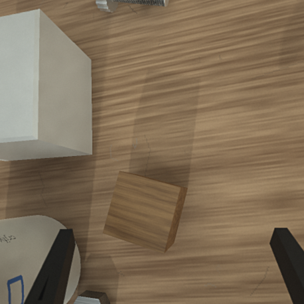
how far forward along the gripper's pointing direction is the cube at column 10, row 90 relative to the finger tips
Reply in plain English.
0.046 m ahead.
How far past the fingertips, in the pointing direction, is the block at column 145, row 211? Reply in plain English.
0.023 m forward.
What lateral correction lines the TCP up with the block at column 145, row 211? Reply in plain English.
It comes to 0.009 m left.
